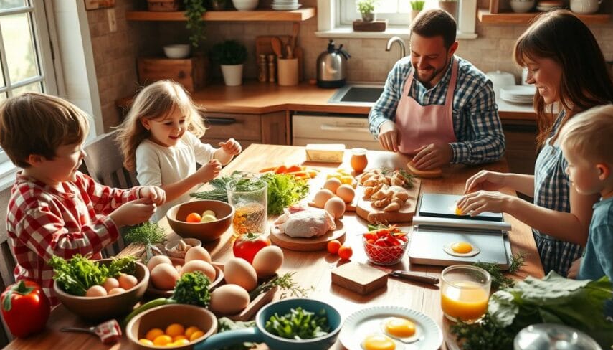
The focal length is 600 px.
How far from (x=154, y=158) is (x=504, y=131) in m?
1.81

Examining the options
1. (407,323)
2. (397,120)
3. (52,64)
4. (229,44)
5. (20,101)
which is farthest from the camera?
(229,44)

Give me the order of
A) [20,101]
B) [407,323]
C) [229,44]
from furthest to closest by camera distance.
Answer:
[229,44], [20,101], [407,323]

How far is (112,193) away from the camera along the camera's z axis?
5.99ft

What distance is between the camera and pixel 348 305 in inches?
52.9

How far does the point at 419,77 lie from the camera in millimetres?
2437

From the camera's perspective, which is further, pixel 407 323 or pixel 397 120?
pixel 397 120

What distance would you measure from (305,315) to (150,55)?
117 inches

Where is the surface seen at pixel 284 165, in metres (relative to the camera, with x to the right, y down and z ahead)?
(-0.08, -0.04, 2.28)

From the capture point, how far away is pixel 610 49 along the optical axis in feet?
11.0

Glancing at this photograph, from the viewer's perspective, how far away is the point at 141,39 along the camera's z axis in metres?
3.72

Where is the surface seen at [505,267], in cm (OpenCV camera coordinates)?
(48, 22, 145)

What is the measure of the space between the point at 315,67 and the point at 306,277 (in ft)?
8.30

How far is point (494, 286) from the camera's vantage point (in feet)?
4.48

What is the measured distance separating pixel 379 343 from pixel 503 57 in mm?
2742

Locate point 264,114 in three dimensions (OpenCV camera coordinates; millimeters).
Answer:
(-226, -324, 3236)

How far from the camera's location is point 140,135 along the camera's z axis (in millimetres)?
2114

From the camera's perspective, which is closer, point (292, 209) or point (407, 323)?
point (407, 323)

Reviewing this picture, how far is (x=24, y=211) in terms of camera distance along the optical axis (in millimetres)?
1469

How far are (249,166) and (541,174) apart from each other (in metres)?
1.06

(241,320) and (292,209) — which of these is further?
(292,209)

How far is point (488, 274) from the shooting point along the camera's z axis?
128 centimetres

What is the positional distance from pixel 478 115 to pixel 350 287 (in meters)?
1.20
